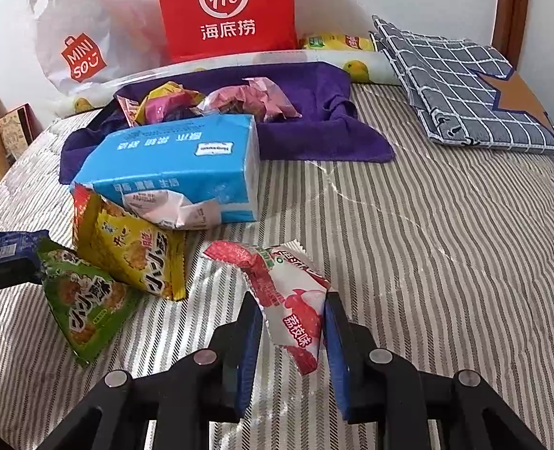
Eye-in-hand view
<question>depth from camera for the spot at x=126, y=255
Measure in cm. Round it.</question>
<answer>17 cm.</answer>
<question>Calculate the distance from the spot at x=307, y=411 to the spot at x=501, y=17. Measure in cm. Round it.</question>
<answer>77 cm.</answer>
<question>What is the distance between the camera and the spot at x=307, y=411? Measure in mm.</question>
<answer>140 mm.</answer>
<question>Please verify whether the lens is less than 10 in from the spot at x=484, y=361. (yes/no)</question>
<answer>Yes.</answer>
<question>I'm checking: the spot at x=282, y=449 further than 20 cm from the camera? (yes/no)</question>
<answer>No.</answer>
